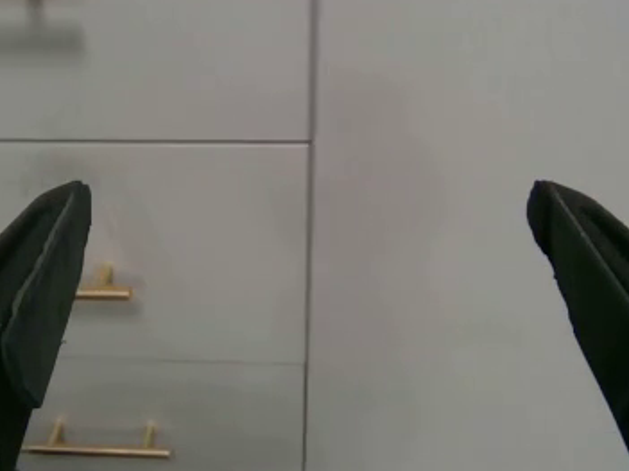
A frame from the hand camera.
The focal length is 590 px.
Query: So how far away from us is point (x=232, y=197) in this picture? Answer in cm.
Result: 42.9 centimetres.
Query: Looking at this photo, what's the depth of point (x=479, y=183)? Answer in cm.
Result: 43.8 centimetres.
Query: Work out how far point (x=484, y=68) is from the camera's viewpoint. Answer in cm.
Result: 37.6 centimetres.
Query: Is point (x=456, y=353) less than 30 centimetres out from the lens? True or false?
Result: False.
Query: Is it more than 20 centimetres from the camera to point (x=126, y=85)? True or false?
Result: True.
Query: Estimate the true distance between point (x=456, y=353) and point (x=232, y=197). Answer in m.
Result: 0.277 metres.
